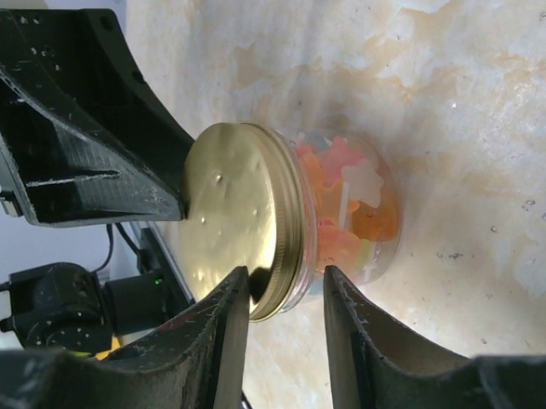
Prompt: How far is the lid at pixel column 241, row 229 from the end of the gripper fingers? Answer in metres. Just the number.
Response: 0.025

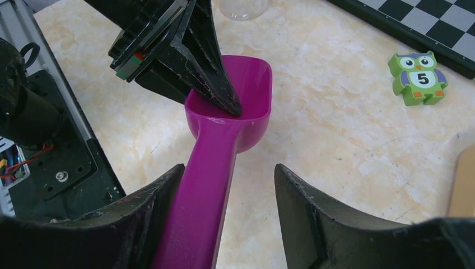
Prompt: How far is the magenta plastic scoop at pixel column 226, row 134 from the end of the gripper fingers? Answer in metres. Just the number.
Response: 0.024

